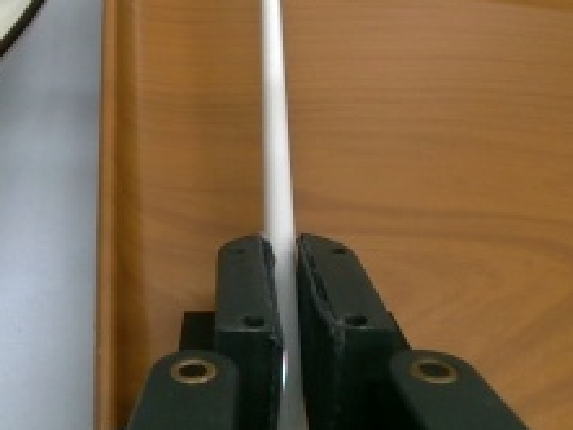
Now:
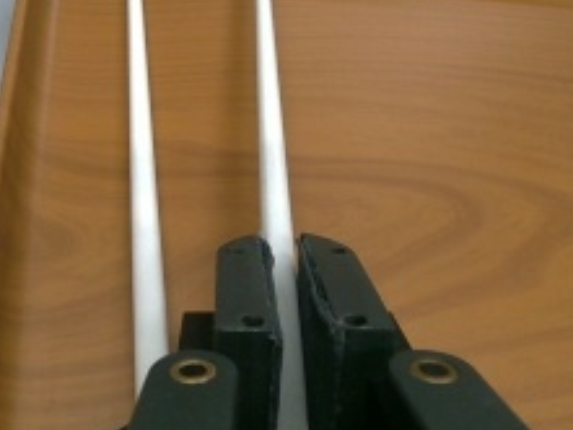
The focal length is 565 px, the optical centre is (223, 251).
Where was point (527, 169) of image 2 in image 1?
out of view
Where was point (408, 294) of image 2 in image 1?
[540, 376]
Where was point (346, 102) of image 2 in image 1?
[455, 139]
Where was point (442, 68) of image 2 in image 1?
[546, 97]
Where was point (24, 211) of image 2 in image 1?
[133, 279]
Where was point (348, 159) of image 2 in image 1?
[465, 210]
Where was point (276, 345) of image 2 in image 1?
on the gripper
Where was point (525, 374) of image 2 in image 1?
out of view
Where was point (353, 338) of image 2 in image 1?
on the gripper
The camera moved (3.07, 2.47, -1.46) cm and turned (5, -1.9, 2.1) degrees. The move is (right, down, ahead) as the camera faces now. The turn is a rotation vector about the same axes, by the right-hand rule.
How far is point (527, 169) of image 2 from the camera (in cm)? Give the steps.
Same point in image 1: out of view, so can't triangulate
Depth ≈ 16.3 cm
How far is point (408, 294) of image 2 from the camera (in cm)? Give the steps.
Same point in image 1: (540, 376)
Lens distortion: small
With the camera's turn undone = (540, 376) rotated by (-5, 1.9, -2.1) degrees = (578, 419)
Shift in x = 578 - 408 = 170 px
Pixels from centre = 578 - 223 = 355 px
Depth = (focal length · move right - pixels from centre · move ahead) / shift = (565 · 3.07 - 355 · (-1.46)) / 170 = (1734.55 - (-518.3)) / 170 = 2252.85 / 170 = 13.3 cm
